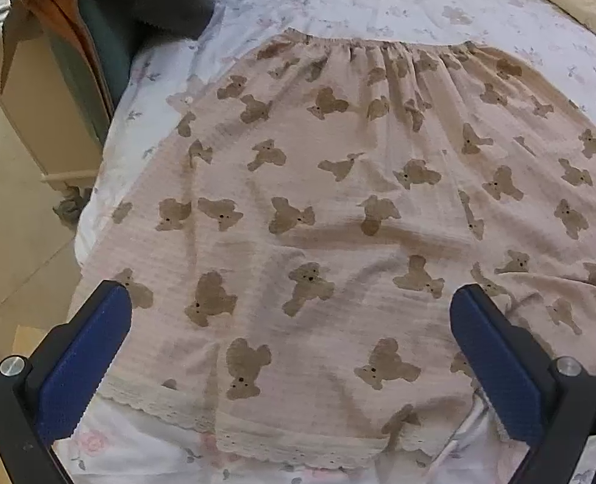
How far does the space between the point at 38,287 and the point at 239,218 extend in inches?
32.41

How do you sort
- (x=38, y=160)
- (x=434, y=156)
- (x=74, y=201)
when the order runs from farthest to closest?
(x=74, y=201) > (x=38, y=160) > (x=434, y=156)

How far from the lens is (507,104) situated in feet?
1.311

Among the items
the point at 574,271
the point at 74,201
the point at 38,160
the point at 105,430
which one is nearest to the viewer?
the point at 105,430

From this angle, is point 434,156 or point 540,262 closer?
point 540,262

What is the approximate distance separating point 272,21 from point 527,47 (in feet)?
1.402

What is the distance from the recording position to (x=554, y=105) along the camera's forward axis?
39.0 centimetres

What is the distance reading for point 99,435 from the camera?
0.692ft

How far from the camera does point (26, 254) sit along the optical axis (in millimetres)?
870

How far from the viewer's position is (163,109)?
39.2cm

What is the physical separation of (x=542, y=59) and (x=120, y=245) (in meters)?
0.630

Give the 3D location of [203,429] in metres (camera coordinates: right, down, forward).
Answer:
(-0.061, 0.129, 0.226)

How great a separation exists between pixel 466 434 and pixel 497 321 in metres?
0.186

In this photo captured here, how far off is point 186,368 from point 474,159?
33.0 cm

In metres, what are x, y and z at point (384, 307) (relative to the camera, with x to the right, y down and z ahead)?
(0.064, 0.050, 0.276)

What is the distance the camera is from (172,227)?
1.015ft

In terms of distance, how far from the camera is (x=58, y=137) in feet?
2.226

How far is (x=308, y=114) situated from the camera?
39.4cm

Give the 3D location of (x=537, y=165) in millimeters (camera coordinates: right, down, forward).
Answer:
(263, -72, 346)

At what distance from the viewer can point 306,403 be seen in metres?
0.239

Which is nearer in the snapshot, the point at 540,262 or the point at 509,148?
the point at 540,262

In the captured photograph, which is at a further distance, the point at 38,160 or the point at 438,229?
the point at 38,160

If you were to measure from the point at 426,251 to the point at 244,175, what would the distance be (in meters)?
0.180
